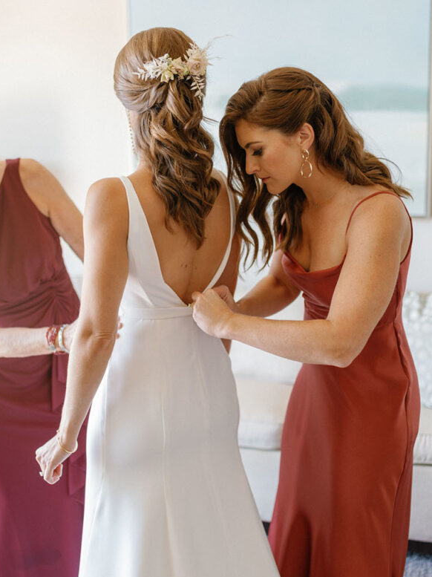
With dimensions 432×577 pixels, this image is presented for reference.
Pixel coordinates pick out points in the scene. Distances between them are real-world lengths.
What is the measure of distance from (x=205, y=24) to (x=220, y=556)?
2.69 metres

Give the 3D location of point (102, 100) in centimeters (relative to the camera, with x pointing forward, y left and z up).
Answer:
(376, 61, 100)

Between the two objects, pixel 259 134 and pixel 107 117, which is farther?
pixel 107 117

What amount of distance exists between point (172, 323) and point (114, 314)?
162 mm

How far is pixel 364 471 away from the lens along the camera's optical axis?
1.76 meters

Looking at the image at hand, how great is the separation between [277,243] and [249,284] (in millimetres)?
1605

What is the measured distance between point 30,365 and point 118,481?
64cm

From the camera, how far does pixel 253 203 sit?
1.69 m

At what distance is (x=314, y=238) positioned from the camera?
1749 mm

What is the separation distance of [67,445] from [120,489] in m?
0.15

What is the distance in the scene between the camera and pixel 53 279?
2.13 m

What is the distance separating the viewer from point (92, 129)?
380 cm

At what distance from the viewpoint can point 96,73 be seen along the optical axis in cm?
374

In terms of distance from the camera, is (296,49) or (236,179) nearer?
(236,179)

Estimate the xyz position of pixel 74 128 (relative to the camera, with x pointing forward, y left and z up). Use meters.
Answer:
(3.82, 0.76, 0.87)

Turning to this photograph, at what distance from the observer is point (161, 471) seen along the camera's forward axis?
160 cm

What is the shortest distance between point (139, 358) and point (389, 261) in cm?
59

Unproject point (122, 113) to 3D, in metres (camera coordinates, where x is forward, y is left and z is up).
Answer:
(3.74, 0.49, 0.93)

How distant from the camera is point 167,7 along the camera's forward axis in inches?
139

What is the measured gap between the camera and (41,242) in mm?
2053

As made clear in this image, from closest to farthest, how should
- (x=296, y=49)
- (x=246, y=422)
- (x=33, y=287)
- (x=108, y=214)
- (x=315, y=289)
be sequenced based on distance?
(x=108, y=214) → (x=315, y=289) → (x=33, y=287) → (x=246, y=422) → (x=296, y=49)

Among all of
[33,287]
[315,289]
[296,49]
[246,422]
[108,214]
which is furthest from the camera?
[296,49]

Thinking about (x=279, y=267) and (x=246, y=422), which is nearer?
(x=279, y=267)
